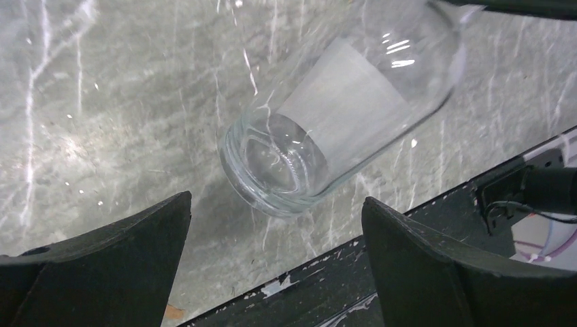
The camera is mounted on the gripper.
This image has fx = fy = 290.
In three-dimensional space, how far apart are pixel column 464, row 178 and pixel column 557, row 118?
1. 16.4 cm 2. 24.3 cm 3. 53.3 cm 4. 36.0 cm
2
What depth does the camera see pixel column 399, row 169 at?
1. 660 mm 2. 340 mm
2
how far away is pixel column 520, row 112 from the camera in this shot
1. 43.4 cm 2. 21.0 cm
1
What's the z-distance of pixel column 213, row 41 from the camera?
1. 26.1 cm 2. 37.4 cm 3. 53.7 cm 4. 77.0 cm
1
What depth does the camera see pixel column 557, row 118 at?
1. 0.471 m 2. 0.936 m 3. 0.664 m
1
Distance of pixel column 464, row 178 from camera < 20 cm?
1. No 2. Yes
1
